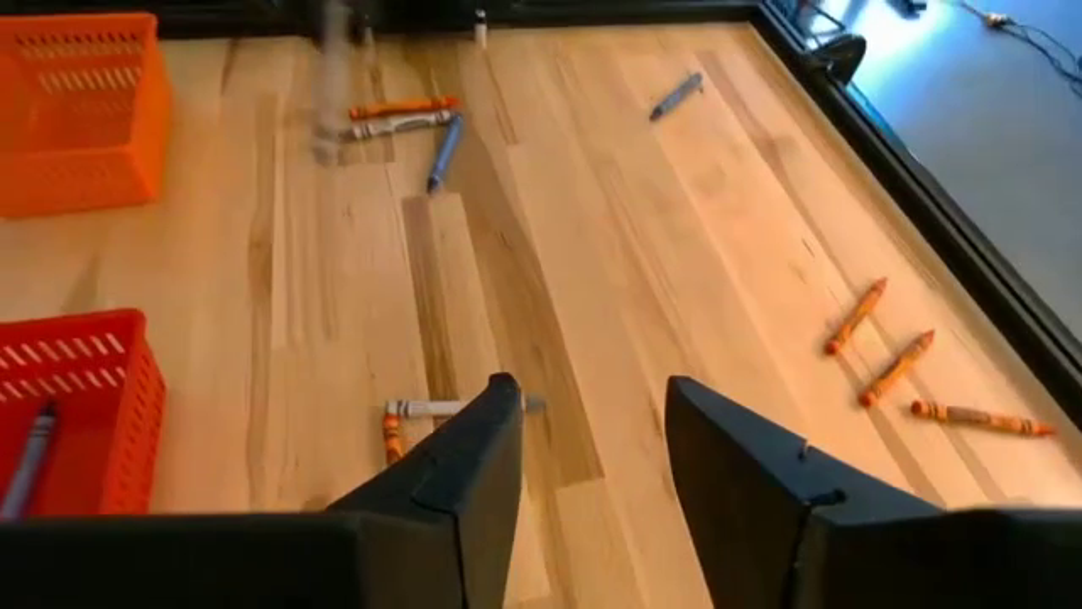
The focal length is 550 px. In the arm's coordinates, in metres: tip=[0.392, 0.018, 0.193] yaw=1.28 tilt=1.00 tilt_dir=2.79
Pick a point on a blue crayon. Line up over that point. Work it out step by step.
Blue crayon: at (452, 136)
Spot straight below the gripper: (538, 584)
Offset right in the picture ≈ -0.076 m
Offset up in the picture ≈ 0.323 m
Picture right, in the arm's axes = (cos(yaw), sin(yaw)) = (cos(1.28), sin(1.28)) = (0.287, 0.958)
Picture up, in the arm's axes = (-sin(yaw), cos(yaw)) = (-0.958, 0.287)
Move = offset right * picture right + offset up * picture up = -0.076 * (0.287, 0.958) + 0.323 * (-0.958, 0.287) = (-0.331, 0.020) m
New position = tip + move = (0.392, 0.018) + (-0.331, 0.020) = (0.061, 0.038) m
Length of the move = sqrt((-0.331)^2 + 0.020^2) = 0.332 m
Lined up before the move (within 0.02 m)? 0.332 >= 0.02, so no
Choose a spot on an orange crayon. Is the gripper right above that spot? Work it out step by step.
Orange crayon: at (922, 344)
Spot straight below the gripper: (538, 584)
Offset right in the picture ≈ 0.264 m
Offset up in the picture ≈ 0.152 m
Picture right, in the arm's axes = (cos(yaw), sin(yaw)) = (cos(1.28), sin(1.28)) = (0.287, 0.958)
Picture up, in the arm's axes = (-sin(yaw), cos(yaw)) = (-0.958, 0.287)
Move = offset right * picture right + offset up * picture up = 0.264 * (0.287, 0.958) + 0.152 * (-0.958, 0.287) = (-0.070, 0.297) m
New position = tip + move = (0.392, 0.018) + (-0.070, 0.297) = (0.322, 0.315) m
Length of the move = sqrt((-0.070)^2 + 0.297^2) = 0.305 m
Lined up (within 0.02 m)? 0.305 >= 0.02, so no
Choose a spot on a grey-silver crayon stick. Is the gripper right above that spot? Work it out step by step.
Grey-silver crayon stick: at (24, 479)
Spot straight below the gripper: (538, 584)
Offset right in the picture ≈ -0.255 m
Offset up in the picture ≈ 0.040 m
Picture right, in the arm's axes = (cos(yaw), sin(yaw)) = (cos(1.28), sin(1.28)) = (0.287, 0.958)
Picture up, in the arm's axes = (-sin(yaw), cos(yaw)) = (-0.958, 0.287)
Move = offset right * picture right + offset up * picture up = -0.255 * (0.287, 0.958) + 0.040 * (-0.958, 0.287) = (-0.112, -0.233) m
New position = tip + move = (0.392, 0.018) + (-0.112, -0.233) = (0.280, -0.215) m
Length of the move = sqrt((-0.112)^2 + (-0.233)^2) = 0.259 m
Lined up (within 0.02 m)? 0.259 >= 0.02, so no
